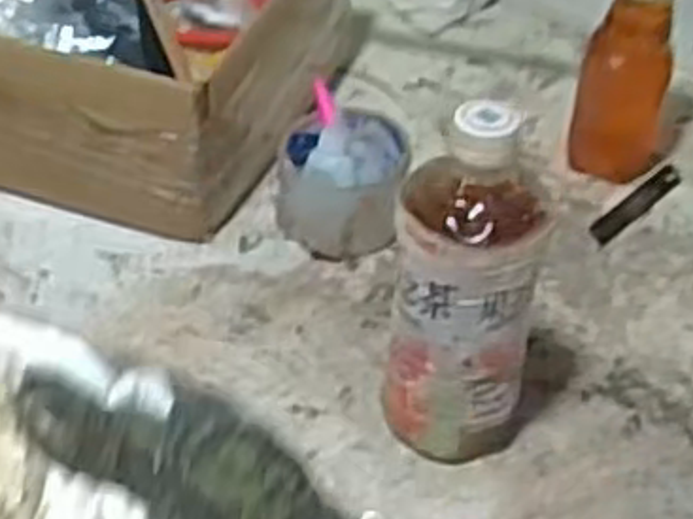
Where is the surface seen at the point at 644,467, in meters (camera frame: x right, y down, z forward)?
(0.158, 0.110, 0.656)

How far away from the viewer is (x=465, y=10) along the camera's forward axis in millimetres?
1009

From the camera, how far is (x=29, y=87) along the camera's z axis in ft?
2.53

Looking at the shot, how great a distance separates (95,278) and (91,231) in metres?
0.04

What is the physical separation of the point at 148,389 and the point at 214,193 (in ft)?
1.25

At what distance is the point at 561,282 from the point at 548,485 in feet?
0.59

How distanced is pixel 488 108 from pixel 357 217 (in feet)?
0.74

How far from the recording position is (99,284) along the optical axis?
75.9 centimetres

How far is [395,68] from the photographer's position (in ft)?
3.15

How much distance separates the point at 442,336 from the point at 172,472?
24.6cm

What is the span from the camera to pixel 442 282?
22.60 inches

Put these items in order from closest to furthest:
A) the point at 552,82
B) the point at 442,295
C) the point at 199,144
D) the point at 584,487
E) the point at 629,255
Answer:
the point at 442,295
the point at 584,487
the point at 199,144
the point at 629,255
the point at 552,82

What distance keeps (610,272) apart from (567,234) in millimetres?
43

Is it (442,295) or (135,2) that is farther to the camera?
(135,2)

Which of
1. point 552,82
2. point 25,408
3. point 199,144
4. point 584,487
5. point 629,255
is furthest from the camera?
point 552,82

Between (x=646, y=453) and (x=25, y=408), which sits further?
(x=646, y=453)

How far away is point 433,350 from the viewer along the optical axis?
60.7cm

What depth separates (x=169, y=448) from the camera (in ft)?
1.23

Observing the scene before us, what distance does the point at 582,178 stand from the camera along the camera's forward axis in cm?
86.0

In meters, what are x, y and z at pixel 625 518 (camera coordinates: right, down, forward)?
(0.143, 0.133, 0.634)

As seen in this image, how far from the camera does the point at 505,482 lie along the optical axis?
65.6 cm

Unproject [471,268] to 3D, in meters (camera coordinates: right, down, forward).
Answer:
(0.057, 0.004, 0.562)

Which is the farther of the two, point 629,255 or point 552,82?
point 552,82
